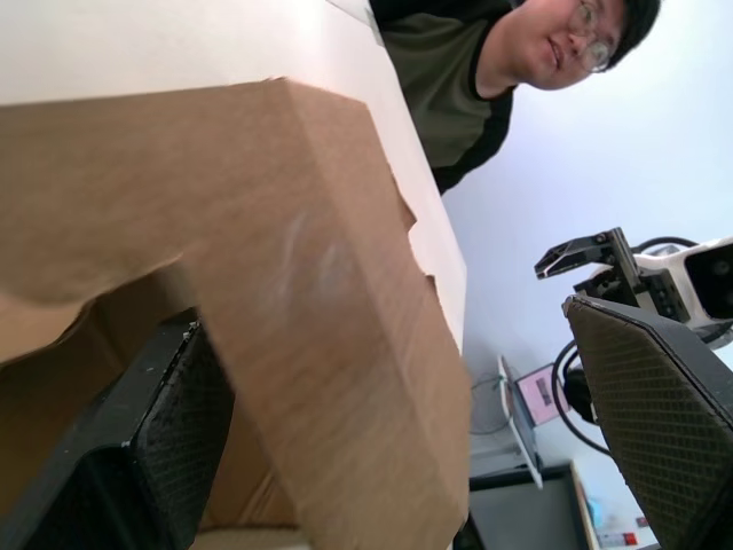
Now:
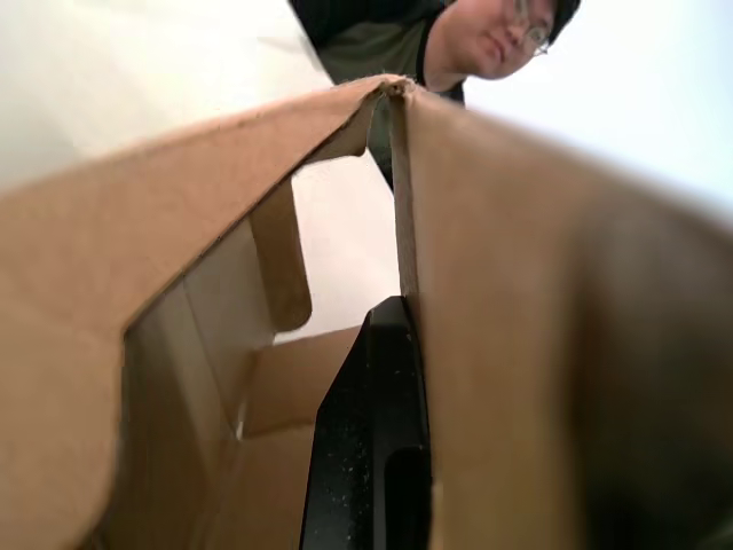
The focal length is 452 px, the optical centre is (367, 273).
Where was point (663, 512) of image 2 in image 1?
out of view
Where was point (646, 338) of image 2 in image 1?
out of view
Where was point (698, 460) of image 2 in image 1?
on the gripper
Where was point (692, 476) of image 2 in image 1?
on the gripper
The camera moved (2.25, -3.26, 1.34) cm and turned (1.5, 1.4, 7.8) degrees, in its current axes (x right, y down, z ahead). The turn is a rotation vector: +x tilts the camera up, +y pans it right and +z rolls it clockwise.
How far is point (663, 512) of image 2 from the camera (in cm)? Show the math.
In image 1: out of view, so can't triangulate
Estimated depth ≈ 4.5 cm
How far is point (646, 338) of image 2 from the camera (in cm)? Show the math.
In image 1: out of view, so can't triangulate
Estimated depth ≈ 4.6 cm
